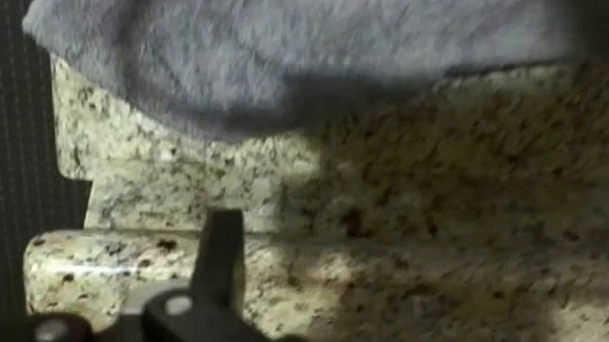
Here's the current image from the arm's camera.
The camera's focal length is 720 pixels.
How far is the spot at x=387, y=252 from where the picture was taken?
0.434m.
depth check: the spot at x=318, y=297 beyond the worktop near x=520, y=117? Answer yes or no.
No.
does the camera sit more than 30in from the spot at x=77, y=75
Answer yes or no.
No.
